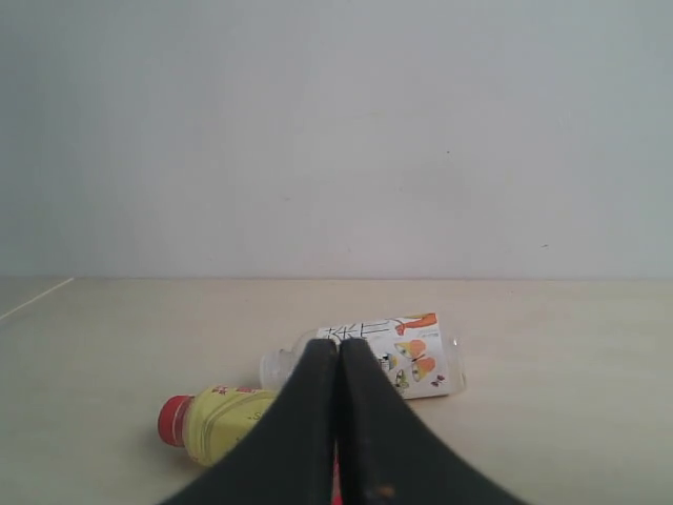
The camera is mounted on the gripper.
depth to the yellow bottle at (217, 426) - 15.7 in
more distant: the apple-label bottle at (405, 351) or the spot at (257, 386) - The spot at (257, 386)
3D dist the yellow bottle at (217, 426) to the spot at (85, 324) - 18.1 in
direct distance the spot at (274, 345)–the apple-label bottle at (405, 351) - 8.2 in
